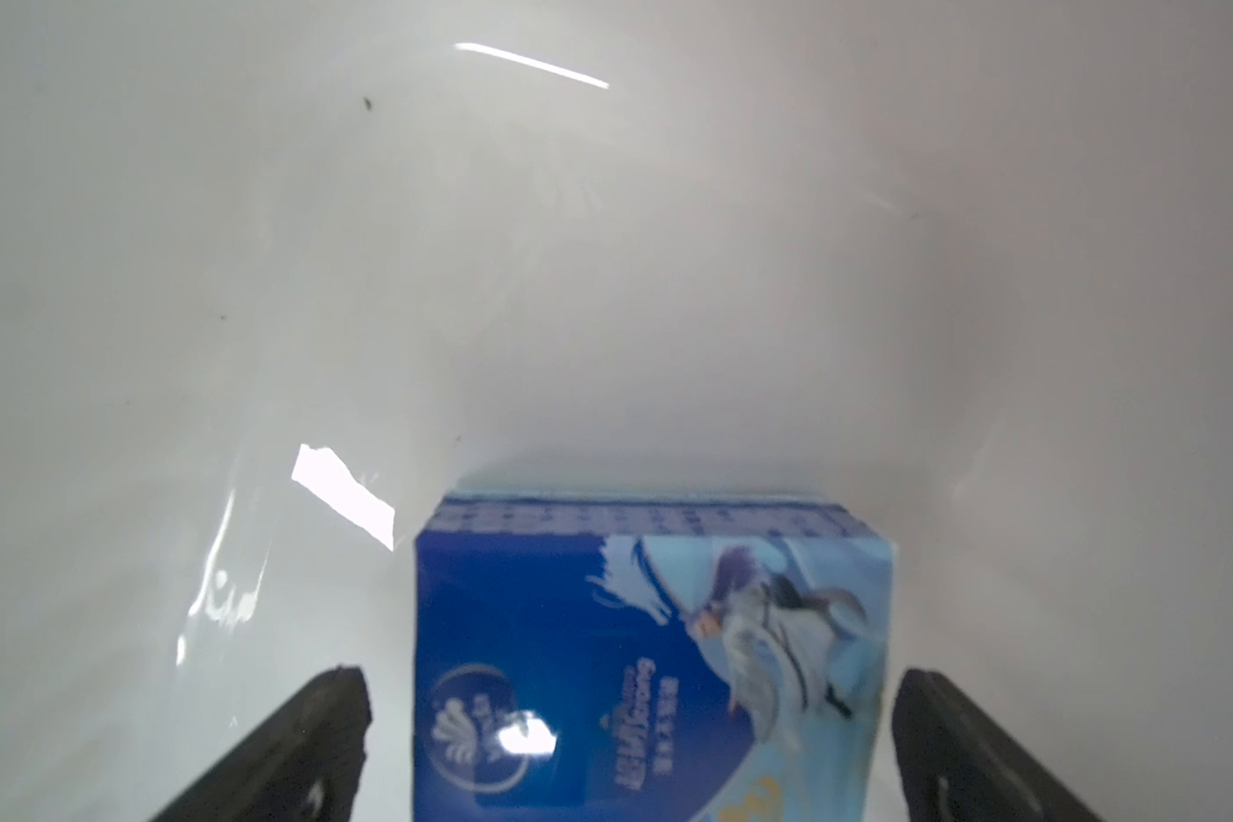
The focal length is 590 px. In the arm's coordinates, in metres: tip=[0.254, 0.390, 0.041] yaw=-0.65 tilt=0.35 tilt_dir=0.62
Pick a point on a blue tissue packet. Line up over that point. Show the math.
Blue tissue packet: at (652, 663)
Going straight down, the gripper lands at: (636, 704)
Offset right in the picture: about 0.002 m
Offset up in the picture: about 0.008 m
Picture right, in the arm's axes = (cos(yaw), sin(yaw)) = (cos(-0.65), sin(-0.65)) = (0.796, -0.605)
Picture up, in the arm's axes = (-sin(yaw), cos(yaw)) = (0.605, 0.796)
Move = offset right * picture right + offset up * picture up = 0.002 * (0.796, -0.605) + 0.008 * (0.605, 0.796) = (0.006, 0.005) m
Goal = tip + move = (0.254, 0.390) + (0.006, 0.005) = (0.260, 0.395) m
Length of the move = sqrt(0.006^2 + 0.005^2) = 0.008 m
Lined up before moving (within 0.02 m)? 0.008 < 0.02, so yes
